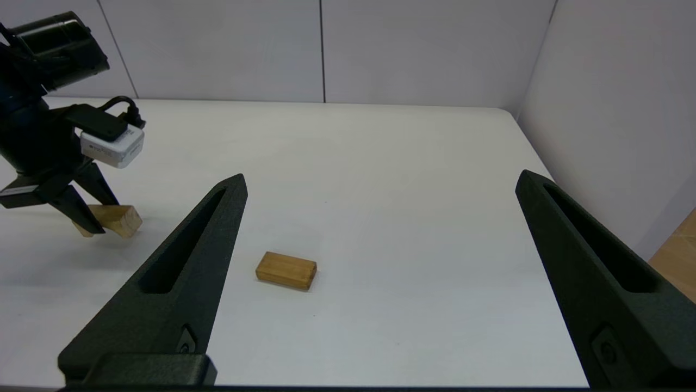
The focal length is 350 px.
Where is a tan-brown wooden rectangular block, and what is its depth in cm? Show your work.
Location: (284, 270)
Edge pixels: (259, 264), (314, 276)
Apparent size = √((314 − 259)² + (276 − 264)²) = 56 px
Physical size ≈ 5.6 cm
Distance from the camera = focal length × physical size / apparent size = 350 × 5.6 / 56 = 35.0 cm
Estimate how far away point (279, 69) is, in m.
0.622
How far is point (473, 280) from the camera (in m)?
0.349
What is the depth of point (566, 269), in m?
0.093
